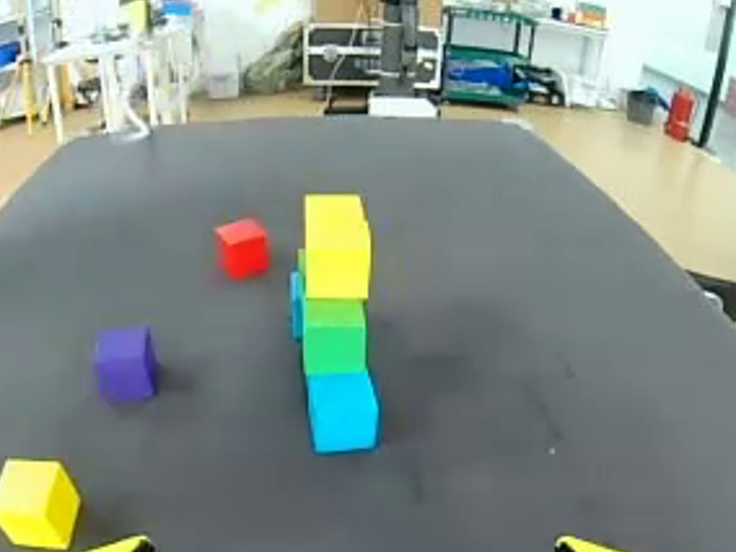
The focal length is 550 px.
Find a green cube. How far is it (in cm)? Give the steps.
Pixel: (333, 327)
Opposite edges: (333, 301), (333, 371)
Apparent size = 371 - 301 = 70 px
Actual size ≈ 3.4 cm
Distance = focal length · actual size / apparent size = 550 · 3.4 / 70 = 26.7 cm
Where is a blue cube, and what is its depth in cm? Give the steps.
Pixel: (343, 405)
Opposite edges: (340, 373), (346, 450)
Apparent size = √((346 - 340)² + (450 - 373)²) = 77 px
Actual size ≈ 3.9 cm
Distance = focal length · actual size / apparent size = 550 · 3.9 / 77 = 27.9 cm
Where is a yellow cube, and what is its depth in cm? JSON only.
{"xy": [37, 501], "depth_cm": 19.8}
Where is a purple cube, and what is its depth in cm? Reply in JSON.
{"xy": [125, 361], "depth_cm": 27.3}
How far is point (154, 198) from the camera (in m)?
0.50
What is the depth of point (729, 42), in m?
3.29
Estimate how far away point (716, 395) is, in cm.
31.8
